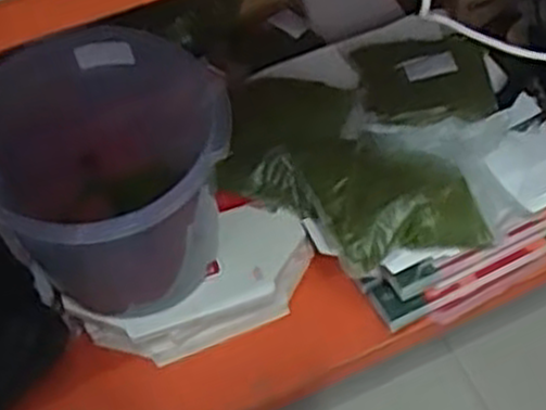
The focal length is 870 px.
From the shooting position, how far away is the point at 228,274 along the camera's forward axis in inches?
38.25

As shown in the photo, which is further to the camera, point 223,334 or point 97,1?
point 223,334

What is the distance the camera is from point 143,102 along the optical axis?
0.987 meters

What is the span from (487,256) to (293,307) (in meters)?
0.236

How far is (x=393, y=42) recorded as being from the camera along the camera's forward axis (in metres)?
1.090

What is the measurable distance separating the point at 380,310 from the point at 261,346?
145 mm

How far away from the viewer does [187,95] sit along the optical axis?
0.988 m

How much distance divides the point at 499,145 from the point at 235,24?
475 millimetres

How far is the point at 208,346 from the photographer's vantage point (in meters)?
0.998

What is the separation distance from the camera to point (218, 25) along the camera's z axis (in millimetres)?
1277

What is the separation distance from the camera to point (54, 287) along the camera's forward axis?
96.5 cm

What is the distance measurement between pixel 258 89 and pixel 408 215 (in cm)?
27.5

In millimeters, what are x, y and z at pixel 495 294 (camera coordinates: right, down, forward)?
(267, 107, 1024)

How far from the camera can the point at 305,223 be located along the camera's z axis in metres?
0.975

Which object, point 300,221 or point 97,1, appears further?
point 300,221

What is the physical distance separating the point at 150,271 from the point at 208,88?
0.216 meters

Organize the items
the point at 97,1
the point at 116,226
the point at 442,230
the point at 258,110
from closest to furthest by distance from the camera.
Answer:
1. the point at 97,1
2. the point at 116,226
3. the point at 442,230
4. the point at 258,110

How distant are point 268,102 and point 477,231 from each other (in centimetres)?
30.3

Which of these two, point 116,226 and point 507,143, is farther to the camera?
point 507,143

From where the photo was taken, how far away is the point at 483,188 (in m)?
0.966

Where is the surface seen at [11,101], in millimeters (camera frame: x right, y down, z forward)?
(-281, -111, 958)

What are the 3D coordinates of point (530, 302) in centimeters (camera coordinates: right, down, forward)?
(36.7, 13.9, 121.4)

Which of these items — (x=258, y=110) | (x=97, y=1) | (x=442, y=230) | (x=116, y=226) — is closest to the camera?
(x=97, y=1)
